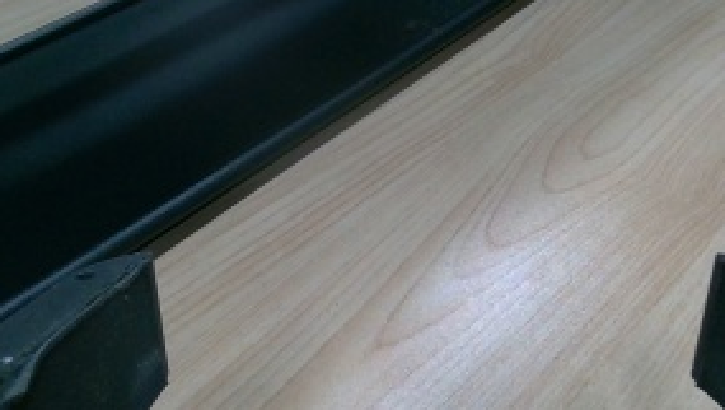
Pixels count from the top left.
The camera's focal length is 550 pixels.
Question: What's the camera depth reading for the spot at (245,406)?
a) 0.100 m
b) 0.177 m
c) 0.056 m
Answer: b)

Question: Estimate how far from the lens the spot at (647,8) is.
a) 0.325 m
b) 0.182 m
Answer: a)

Question: Can you see whether the spot at (665,36) or the spot at (293,347) is farther from the camera?
a) the spot at (293,347)
b) the spot at (665,36)
Answer: b)

Question: What's the length of the vector from the spot at (647,8) to the spot at (293,347)?
a) 0.284 m
b) 0.165 m
c) 0.096 m
Answer: a)

Question: How much distance separates the camera from the spot at (331,286)?
a) 0.208 m
b) 0.401 m
Answer: a)

